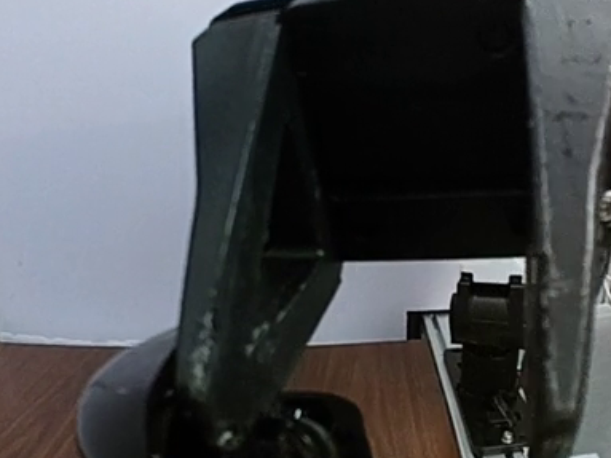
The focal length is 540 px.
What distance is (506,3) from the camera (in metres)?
0.092

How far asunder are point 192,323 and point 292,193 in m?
0.049

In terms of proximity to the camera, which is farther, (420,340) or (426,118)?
(420,340)

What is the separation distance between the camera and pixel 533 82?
74mm

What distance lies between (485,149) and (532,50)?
0.035 m

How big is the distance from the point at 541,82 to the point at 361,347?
0.649 meters

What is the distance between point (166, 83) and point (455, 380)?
20.71 inches

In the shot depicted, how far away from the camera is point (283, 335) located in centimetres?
9.2

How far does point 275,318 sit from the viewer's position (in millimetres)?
91

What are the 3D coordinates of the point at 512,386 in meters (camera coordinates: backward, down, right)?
(-0.518, 0.166, 0.217)

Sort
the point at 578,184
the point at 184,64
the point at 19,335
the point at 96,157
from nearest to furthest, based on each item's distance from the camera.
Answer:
the point at 578,184, the point at 184,64, the point at 96,157, the point at 19,335

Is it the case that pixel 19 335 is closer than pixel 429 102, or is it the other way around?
pixel 429 102

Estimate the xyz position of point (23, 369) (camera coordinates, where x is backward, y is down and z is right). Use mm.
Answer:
(-677, 203, -402)

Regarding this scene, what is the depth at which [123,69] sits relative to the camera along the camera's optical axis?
0.690 m

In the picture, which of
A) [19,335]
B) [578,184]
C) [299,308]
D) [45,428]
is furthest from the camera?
[19,335]

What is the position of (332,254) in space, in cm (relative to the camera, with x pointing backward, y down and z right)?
(-12.7, 0.6, 0.6)

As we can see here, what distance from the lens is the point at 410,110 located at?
111 mm

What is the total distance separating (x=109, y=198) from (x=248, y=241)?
2.355 feet

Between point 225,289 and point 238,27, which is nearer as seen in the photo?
point 225,289

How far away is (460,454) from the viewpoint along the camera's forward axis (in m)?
0.468

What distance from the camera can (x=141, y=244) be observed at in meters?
0.754

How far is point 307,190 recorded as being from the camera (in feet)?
0.367

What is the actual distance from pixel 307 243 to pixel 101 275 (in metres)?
0.729
